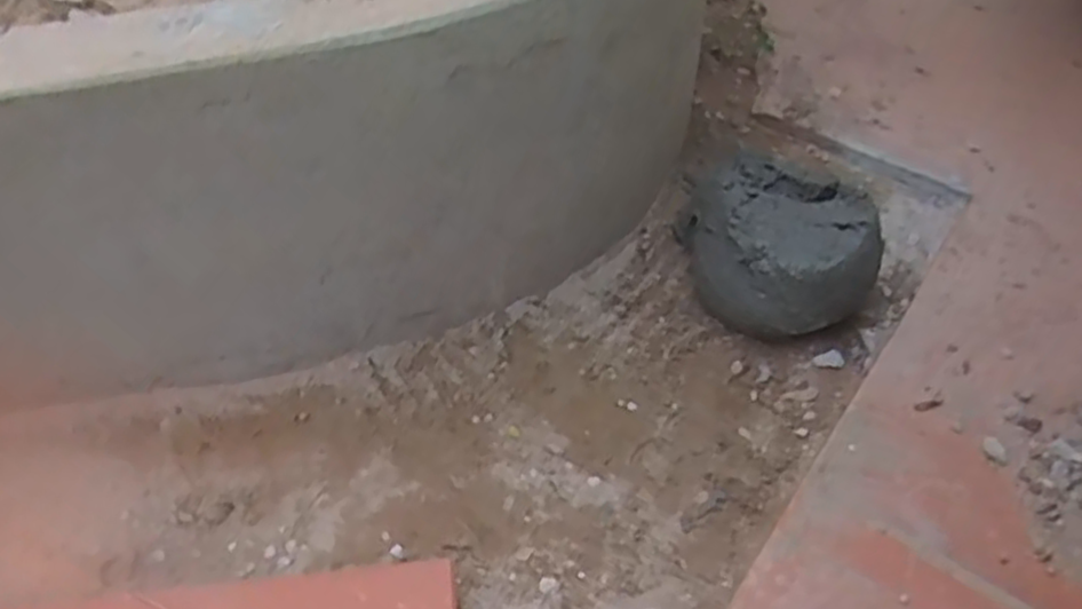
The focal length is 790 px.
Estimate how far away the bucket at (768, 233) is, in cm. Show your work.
Edge pixels: (681, 243), (883, 243)
Real span ≈ 21.7 cm
Span in pixels = 883 - 681 = 202 px
Distance from the camera = focal length · real span / span in pixels = 790 · 21.7 / 202 = 84.9 cm
